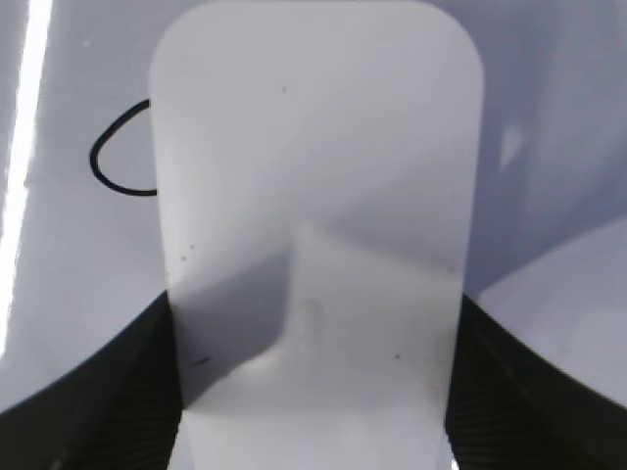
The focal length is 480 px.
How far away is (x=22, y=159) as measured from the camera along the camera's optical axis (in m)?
0.136

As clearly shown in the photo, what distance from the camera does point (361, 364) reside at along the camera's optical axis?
0.103 meters

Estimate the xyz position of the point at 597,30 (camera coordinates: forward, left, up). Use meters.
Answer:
(0.106, -0.061, 0.041)

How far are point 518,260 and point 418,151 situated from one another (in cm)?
6.0

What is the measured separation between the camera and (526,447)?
0.245ft

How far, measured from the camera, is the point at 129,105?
4.96 inches

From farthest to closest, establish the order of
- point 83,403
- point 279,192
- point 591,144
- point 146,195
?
1. point 146,195
2. point 591,144
3. point 279,192
4. point 83,403

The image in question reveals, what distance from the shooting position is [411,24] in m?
0.083

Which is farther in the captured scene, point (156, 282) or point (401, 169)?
point (156, 282)

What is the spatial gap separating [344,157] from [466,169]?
23 mm

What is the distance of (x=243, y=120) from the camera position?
88 mm

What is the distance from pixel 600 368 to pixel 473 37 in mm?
103

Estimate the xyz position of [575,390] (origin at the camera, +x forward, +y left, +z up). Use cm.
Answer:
(7.5, -4.0, -2.7)

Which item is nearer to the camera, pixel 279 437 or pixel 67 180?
pixel 279 437

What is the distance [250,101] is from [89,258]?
9.0 cm

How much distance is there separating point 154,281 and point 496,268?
0.101 meters

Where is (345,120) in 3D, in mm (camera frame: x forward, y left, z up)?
(88, -5, 18)

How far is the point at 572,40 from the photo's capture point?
107mm

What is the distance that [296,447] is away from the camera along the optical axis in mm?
111

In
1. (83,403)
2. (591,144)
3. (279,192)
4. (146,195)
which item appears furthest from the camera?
(146,195)

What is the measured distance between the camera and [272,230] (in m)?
0.094

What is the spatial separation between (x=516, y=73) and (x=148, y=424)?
10.7cm

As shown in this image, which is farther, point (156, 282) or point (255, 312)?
point (156, 282)
